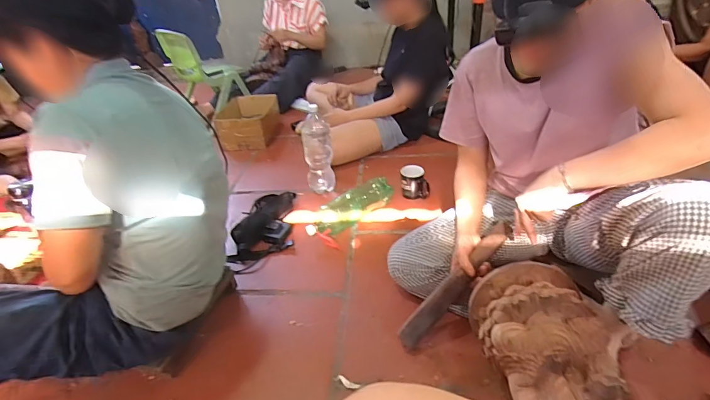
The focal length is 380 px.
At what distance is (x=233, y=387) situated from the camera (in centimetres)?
83.7

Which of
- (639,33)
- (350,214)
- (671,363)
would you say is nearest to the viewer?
(639,33)

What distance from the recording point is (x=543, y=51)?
2.457 feet

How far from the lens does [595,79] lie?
0.70 meters

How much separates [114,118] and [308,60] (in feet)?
6.18

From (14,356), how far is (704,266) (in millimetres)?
1079

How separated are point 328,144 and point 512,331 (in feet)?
2.97

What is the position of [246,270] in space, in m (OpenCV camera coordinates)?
(-0.323, 0.209, 1.127)

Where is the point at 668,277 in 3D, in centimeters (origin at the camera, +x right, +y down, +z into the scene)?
(46.6, 11.6, 56.3)

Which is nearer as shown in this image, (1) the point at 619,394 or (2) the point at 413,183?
(1) the point at 619,394

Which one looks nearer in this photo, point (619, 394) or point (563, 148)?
point (619, 394)

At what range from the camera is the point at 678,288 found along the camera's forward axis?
0.56 metres

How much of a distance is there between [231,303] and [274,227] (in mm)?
281

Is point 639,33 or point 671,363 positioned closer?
point 639,33

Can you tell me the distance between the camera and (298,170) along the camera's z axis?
1.76 meters

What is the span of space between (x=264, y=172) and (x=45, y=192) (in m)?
1.08

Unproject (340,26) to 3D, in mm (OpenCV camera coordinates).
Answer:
(-105, -1225, 2677)

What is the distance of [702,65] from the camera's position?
1.31m

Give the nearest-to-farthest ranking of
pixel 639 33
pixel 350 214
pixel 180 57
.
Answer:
pixel 639 33 → pixel 350 214 → pixel 180 57

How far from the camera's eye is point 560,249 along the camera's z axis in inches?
35.33

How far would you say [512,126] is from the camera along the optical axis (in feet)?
2.77

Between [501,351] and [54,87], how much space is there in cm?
94.7

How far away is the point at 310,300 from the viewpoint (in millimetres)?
1020
